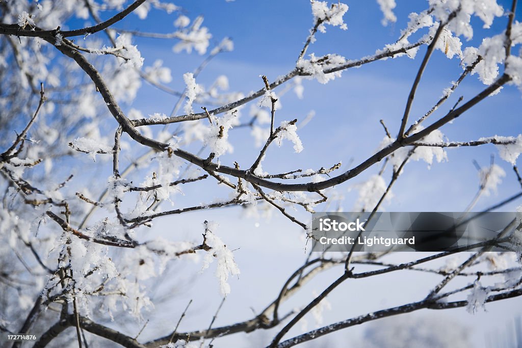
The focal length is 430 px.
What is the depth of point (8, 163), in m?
0.476
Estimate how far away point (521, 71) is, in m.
0.309
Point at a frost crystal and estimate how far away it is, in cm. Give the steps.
Pixel: (220, 258)
Edge pixels: (209, 222), (230, 292)
Apparent size = sqrt((230 - 209)**2 + (292 - 222)**2) = 73 px
Real size ~ 6.5 cm
Depth = focal length * real size / apparent size = 430 * 6.5 / 73 = 38.3 cm
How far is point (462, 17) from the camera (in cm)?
33.5
